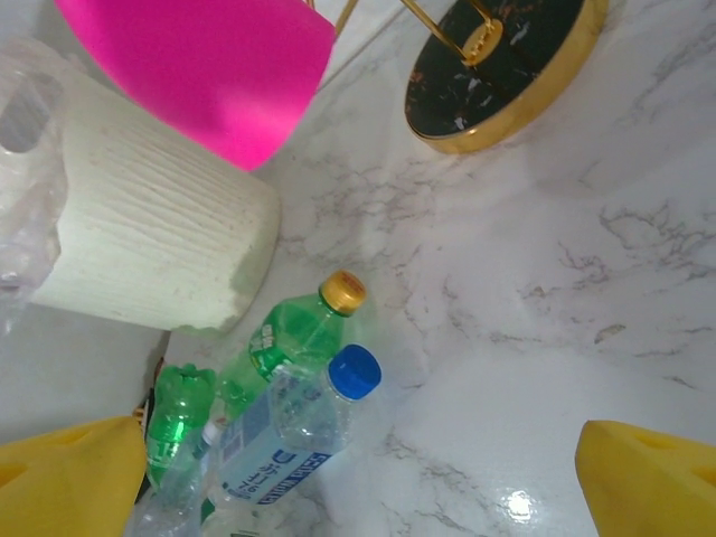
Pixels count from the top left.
| estimated width of the blue cap | 3.1 centimeters |
| distance camera to the blue-capped bottle at pixel (297,425) | 27.3 centimeters |
| closer one (the green bottle at pixel (302,330), the blue cap) | the blue cap |
